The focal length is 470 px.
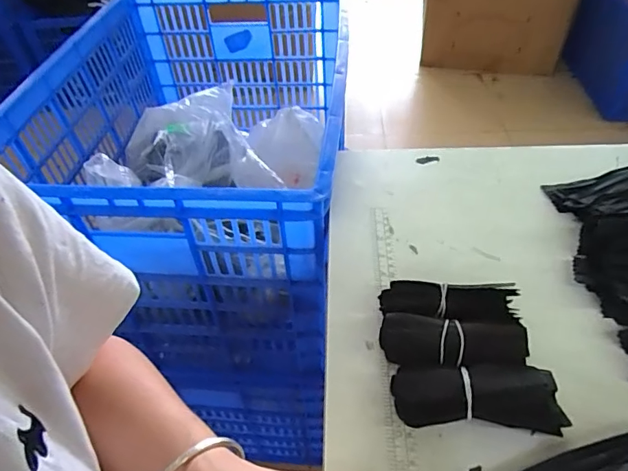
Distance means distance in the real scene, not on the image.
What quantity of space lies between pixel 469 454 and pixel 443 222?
10.06 inches

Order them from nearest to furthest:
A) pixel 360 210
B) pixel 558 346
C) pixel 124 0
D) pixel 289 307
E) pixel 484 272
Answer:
pixel 558 346 → pixel 484 272 → pixel 360 210 → pixel 289 307 → pixel 124 0

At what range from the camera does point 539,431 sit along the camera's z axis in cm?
35.7

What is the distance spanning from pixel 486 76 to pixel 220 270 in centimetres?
226.8

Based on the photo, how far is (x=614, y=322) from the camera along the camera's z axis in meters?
0.427

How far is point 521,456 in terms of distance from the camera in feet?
1.149

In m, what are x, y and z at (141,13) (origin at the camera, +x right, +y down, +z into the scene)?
(-0.385, -0.497, 1.057)

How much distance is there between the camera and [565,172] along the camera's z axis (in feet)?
1.876

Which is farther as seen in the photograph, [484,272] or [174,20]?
[174,20]

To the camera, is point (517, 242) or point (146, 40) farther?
point (146, 40)

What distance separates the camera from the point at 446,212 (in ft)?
1.787

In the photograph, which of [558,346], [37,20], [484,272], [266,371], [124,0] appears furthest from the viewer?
[37,20]

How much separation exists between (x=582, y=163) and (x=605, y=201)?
0.106m

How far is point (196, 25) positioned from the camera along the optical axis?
3.505 feet

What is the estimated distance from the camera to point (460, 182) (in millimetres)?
580

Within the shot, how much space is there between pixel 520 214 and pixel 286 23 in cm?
75.4

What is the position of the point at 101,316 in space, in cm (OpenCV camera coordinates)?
(-14.7, 5.6, 32.7)

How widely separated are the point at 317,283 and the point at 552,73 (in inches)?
90.42

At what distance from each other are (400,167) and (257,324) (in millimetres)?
318

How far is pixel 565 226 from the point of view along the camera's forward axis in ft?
1.721

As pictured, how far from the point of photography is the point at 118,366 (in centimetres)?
35.9

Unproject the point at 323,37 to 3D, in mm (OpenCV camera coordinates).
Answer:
(23, -452, 1078)

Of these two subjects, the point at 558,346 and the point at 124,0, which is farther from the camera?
the point at 124,0
